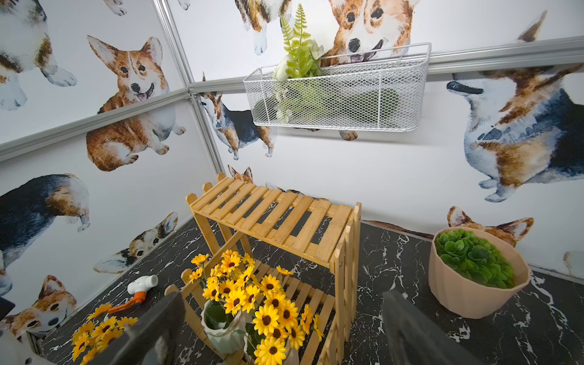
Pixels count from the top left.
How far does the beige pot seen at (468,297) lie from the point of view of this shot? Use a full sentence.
The z-distance from the camera to the beige pot seen at (468,297) is 368 millimetres.
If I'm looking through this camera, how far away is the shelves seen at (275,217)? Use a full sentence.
The distance between the camera and the shelves seen at (275,217) comes out to 317 millimetres.
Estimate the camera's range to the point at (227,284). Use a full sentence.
From where the picture was taken, the point at (227,284) is about 377 millimetres away.
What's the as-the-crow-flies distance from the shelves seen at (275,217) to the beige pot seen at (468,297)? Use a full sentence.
The real-world distance between the shelves seen at (275,217) and the beige pot seen at (468,297) is approximately 379 millimetres.
